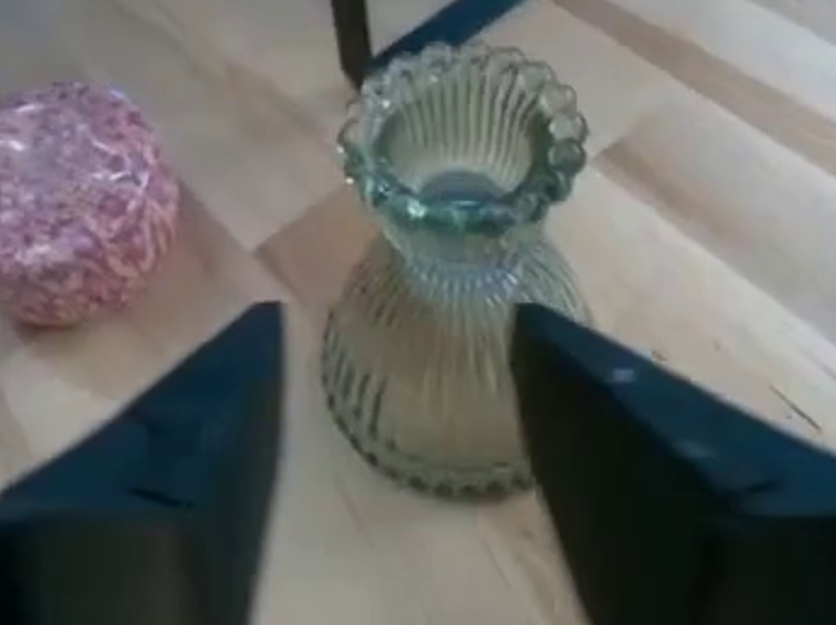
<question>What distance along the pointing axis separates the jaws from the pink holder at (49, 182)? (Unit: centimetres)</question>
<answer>Roughly 9.0 centimetres.</answer>
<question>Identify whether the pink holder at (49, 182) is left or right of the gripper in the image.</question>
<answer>It's left for the pink holder at (49, 182).</answer>
